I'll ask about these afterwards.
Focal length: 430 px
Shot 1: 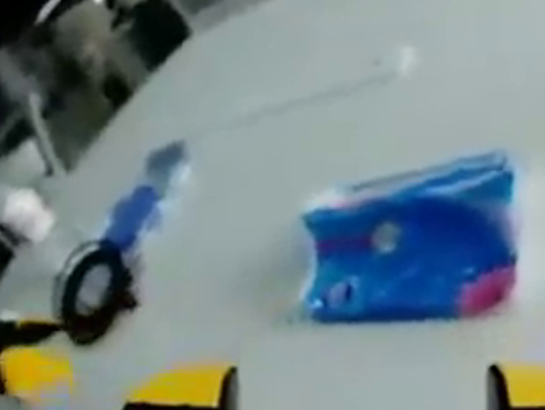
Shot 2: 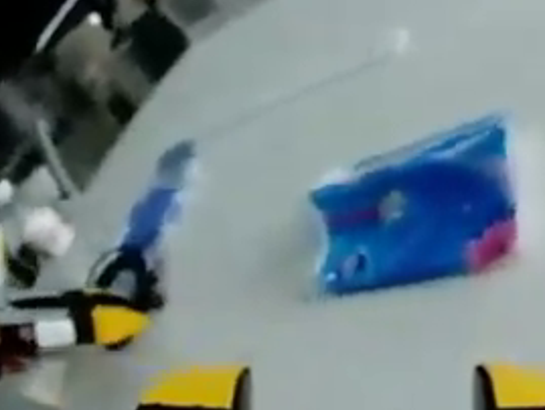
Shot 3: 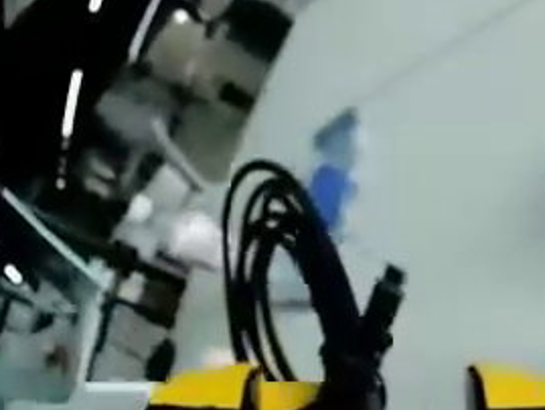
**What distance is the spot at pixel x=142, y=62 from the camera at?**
4357 mm

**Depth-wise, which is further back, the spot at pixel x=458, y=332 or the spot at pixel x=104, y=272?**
the spot at pixel x=104, y=272

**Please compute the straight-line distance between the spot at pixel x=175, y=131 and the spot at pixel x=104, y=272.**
4052 mm

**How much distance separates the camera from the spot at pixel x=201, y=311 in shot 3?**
666 mm

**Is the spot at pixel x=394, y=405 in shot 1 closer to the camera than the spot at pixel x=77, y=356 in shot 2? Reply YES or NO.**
YES

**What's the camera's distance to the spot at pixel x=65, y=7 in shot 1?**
4071 mm

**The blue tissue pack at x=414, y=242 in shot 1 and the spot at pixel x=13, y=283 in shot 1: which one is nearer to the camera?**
the blue tissue pack at x=414, y=242 in shot 1

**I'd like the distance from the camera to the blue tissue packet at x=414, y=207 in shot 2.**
246 mm

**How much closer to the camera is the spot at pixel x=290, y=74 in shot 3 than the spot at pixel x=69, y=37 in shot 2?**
3326 mm

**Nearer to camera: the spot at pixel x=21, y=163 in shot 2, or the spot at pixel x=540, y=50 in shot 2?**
the spot at pixel x=540, y=50 in shot 2

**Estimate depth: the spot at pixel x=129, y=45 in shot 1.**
4287 mm

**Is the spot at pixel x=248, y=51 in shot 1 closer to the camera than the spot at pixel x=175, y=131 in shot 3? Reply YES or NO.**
YES

